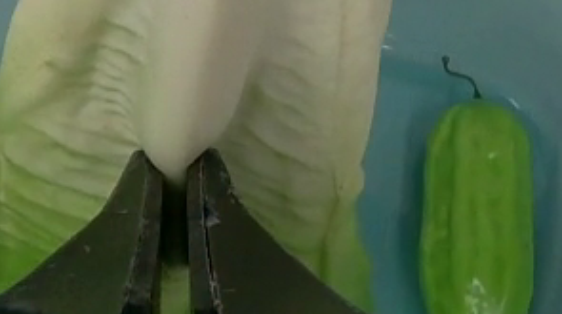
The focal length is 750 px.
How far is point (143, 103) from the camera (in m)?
0.132
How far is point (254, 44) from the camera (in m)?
0.134
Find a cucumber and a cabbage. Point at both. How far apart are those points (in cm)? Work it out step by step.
Cucumber: at (475, 242), depth ≈ 31.8 cm
Cabbage: at (204, 8), depth ≈ 12.6 cm
Difference in the image plane ≈ 14.6 cm
Depth difference = 31.8 - 12.6 = 19.2 cm
Distance = √(difference in the image plane² + depth difference²) = √(14.6² + 19.2²) = 24.1 cm
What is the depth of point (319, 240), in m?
0.145
